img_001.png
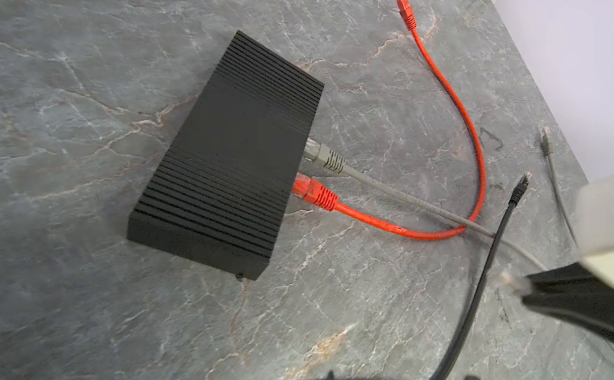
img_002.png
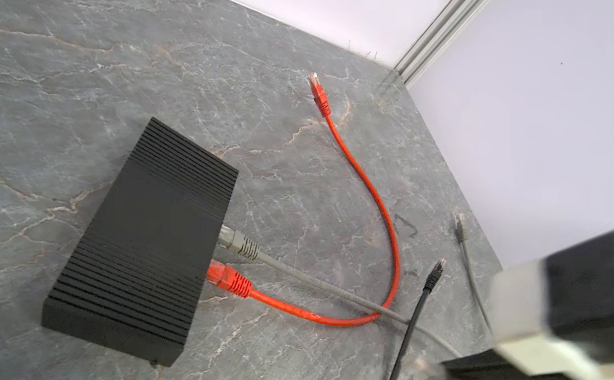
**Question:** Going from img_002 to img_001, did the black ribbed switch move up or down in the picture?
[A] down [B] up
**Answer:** B

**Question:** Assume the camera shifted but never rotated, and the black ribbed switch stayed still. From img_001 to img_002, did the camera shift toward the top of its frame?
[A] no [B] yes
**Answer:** B

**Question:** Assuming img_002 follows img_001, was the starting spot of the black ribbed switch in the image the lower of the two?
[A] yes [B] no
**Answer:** B

